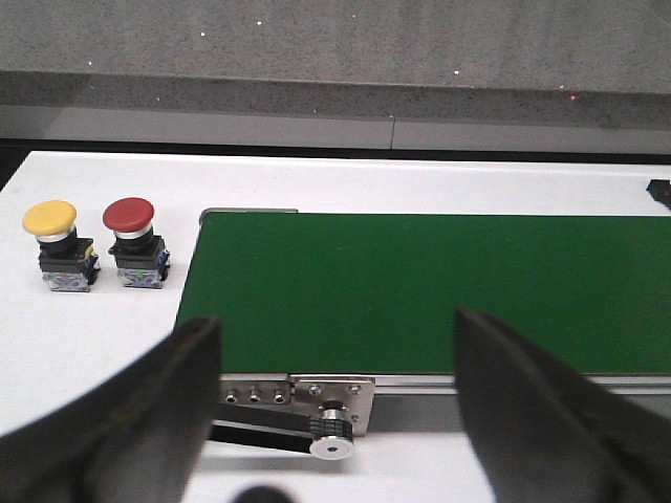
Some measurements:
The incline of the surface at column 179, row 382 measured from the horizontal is 81 degrees.
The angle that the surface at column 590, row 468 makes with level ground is 84 degrees.
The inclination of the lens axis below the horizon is 45 degrees.
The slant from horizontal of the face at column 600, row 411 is 32 degrees.
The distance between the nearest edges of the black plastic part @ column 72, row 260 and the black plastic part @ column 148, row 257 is 0.019m.
